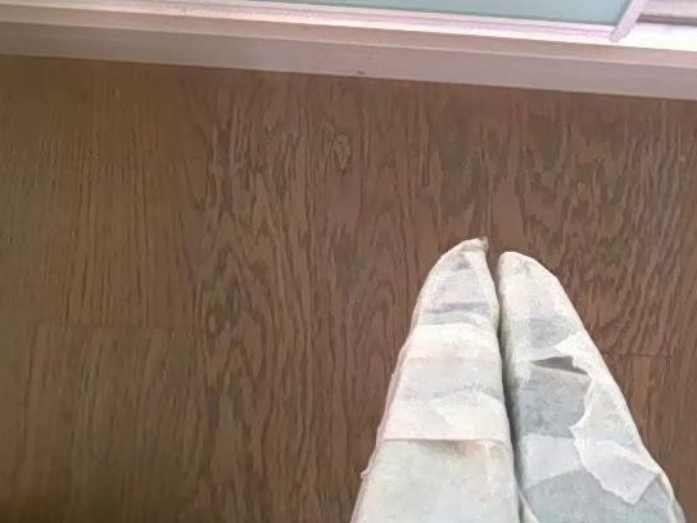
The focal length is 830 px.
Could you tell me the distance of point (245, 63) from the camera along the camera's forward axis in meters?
0.697

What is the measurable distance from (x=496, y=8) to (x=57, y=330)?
416 mm

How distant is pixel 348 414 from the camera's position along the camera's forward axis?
0.645 metres

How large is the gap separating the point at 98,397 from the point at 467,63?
1.293 ft

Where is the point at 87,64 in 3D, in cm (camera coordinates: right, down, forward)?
(-21.3, -16.1, 71.3)

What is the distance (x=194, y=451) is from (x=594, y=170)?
1.290ft

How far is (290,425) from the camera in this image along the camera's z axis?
64.4 centimetres

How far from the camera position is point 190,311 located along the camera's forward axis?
2.185 ft

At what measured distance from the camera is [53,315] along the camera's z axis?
0.670 metres

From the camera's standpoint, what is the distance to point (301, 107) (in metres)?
0.696

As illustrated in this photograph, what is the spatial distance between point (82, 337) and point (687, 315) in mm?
485

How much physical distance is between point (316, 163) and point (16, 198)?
0.797 feet

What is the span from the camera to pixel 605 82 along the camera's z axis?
678 millimetres

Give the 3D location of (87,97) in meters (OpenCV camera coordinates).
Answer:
(-0.212, -0.133, 0.707)

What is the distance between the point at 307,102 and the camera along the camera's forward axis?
697mm

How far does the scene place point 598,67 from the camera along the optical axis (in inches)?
26.07

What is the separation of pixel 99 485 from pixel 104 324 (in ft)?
0.409

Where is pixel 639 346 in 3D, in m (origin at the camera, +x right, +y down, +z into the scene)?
(0.236, 0.068, 0.649)
